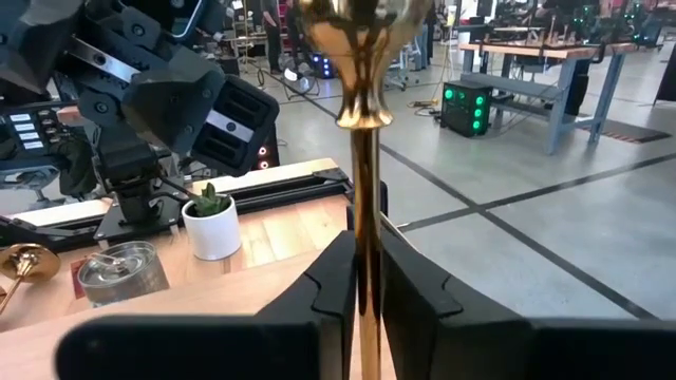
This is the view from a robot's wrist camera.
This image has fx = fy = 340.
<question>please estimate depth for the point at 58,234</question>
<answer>0.54 metres</answer>
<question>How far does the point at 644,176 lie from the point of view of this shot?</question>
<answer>2.49 metres</answer>
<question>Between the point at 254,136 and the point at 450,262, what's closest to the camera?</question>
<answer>the point at 254,136</answer>
